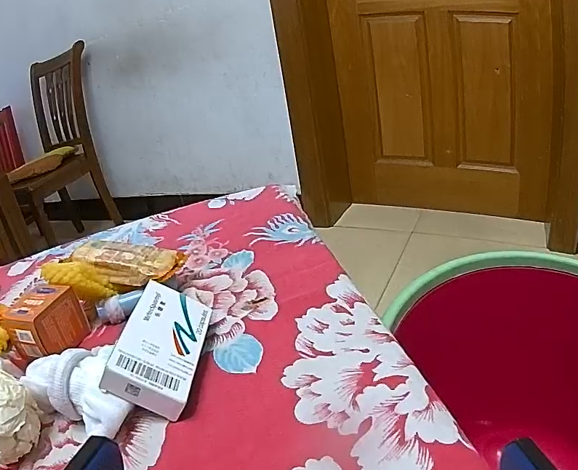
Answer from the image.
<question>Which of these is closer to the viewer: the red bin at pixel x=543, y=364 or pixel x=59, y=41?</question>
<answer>The red bin at pixel x=543, y=364</answer>
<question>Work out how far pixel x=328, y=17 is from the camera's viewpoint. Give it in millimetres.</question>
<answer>~1508 millimetres</answer>
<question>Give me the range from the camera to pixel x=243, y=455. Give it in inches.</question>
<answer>~8.1 inches</answer>
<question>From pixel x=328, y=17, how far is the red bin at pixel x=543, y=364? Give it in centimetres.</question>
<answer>~146.8 centimetres</answer>
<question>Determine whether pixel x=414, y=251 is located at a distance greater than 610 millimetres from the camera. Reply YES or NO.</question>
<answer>YES</answer>
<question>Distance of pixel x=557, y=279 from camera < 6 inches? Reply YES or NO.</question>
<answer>NO</answer>
